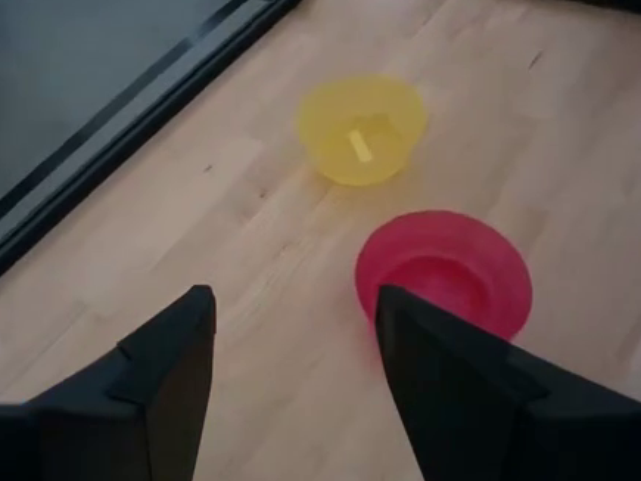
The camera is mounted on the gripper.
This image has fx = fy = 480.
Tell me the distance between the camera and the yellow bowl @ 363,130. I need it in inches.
19.4 in.

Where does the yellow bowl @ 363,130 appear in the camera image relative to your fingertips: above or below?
The yellow bowl @ 363,130 appears above the fingertips in the camera image.

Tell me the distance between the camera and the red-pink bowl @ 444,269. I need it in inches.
15.3 in.

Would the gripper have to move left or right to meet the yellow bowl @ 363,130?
I'd say right.

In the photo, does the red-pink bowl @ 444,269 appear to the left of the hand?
No.

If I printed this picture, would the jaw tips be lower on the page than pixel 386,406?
No.

